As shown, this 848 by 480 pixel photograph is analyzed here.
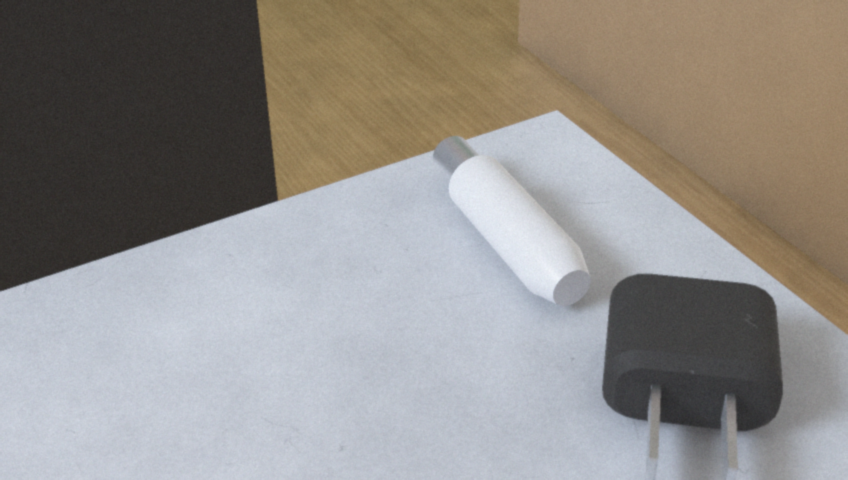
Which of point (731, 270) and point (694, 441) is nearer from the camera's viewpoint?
point (694, 441)

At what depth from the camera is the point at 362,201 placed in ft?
0.898

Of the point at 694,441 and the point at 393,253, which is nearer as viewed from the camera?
the point at 694,441

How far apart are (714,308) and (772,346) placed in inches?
0.48

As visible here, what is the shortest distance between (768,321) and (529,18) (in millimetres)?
1589

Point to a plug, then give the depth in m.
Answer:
(513,223), 0.246 m

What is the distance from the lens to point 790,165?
4.488ft

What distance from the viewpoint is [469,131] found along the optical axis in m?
1.622

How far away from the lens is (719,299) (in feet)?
0.715

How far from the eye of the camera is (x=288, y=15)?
1.905m

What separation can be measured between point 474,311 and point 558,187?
49mm

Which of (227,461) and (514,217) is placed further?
(514,217)

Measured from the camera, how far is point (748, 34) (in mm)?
1361

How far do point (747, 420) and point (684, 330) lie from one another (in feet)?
0.063

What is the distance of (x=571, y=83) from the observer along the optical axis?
1.722 meters

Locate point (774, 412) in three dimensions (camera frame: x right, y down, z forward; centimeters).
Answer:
(6.2, 3.0, 21.0)

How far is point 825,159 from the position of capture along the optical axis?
4.316ft

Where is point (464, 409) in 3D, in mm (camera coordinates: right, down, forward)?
(7, 31, 221)
